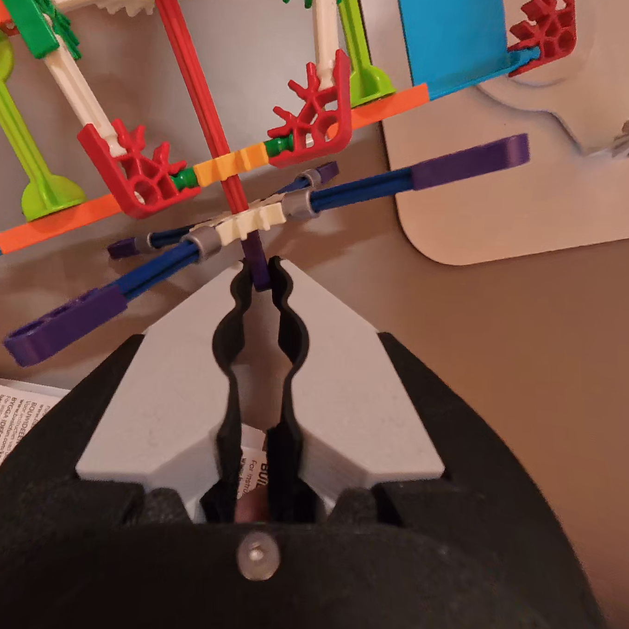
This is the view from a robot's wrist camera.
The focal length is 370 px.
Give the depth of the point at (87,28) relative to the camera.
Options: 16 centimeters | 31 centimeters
16 centimeters

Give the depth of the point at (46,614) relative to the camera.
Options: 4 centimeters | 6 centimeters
4 centimeters

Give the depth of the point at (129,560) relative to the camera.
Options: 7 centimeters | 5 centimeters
5 centimeters

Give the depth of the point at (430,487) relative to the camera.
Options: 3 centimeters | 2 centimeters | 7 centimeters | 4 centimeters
7 centimeters

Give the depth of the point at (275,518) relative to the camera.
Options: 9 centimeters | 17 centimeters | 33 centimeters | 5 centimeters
17 centimeters

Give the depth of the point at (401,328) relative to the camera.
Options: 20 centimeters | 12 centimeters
20 centimeters

